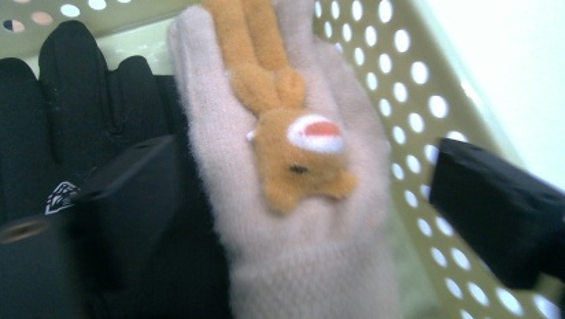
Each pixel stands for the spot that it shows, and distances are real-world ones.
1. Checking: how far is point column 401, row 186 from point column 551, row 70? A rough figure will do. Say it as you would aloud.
Fifteen centimetres.
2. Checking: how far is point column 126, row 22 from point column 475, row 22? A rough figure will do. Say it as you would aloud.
Twenty-three centimetres.
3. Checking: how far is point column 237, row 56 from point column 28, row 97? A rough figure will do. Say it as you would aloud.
Ten centimetres.
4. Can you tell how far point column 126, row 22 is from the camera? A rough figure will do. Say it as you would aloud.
Eighteen centimetres.
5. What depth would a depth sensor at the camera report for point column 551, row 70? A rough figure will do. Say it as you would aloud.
Nineteen centimetres.
